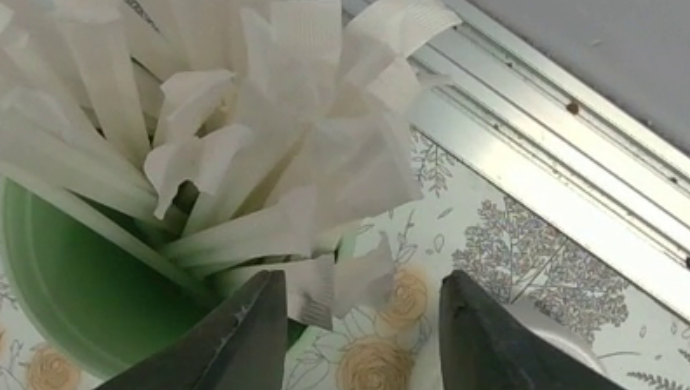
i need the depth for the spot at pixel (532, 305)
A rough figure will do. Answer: 37 cm
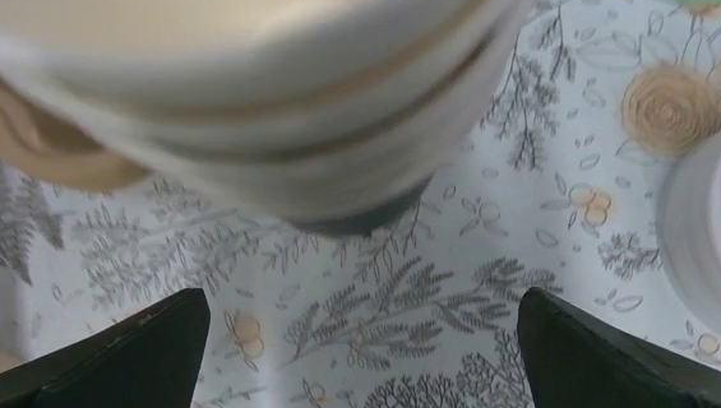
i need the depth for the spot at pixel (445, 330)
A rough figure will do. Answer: 21 cm
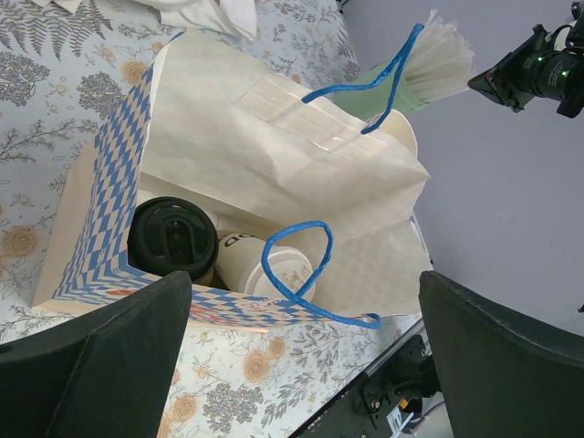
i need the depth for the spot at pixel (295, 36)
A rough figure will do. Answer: 74 cm
